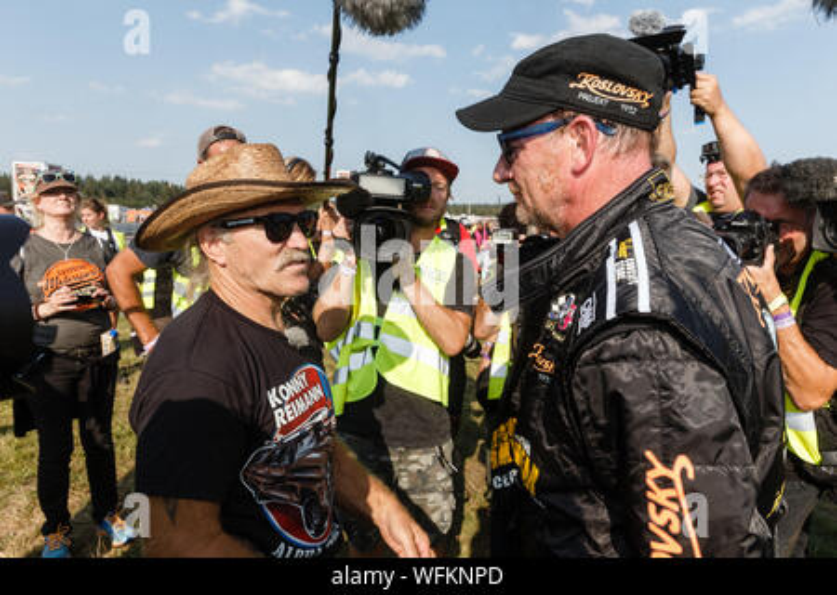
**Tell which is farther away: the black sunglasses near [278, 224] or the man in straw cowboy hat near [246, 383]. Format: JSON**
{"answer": "black sunglasses"}

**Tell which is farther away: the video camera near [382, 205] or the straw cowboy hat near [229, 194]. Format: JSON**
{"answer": "video camera"}

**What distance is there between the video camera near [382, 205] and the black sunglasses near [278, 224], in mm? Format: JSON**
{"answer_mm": 296}

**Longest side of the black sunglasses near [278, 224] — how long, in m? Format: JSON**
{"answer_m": 0.168}

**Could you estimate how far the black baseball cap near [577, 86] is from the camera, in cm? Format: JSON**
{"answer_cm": 82.9}

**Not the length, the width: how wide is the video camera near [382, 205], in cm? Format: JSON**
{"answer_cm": 20.4}

